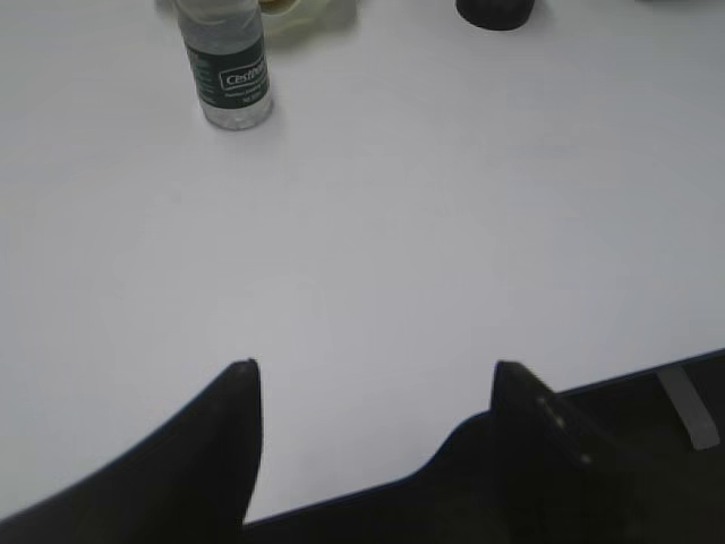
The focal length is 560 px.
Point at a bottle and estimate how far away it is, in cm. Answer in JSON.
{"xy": [220, 28], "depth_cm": 37.0}
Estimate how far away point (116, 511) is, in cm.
6.7
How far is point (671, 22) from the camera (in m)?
0.57
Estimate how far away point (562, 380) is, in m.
0.34
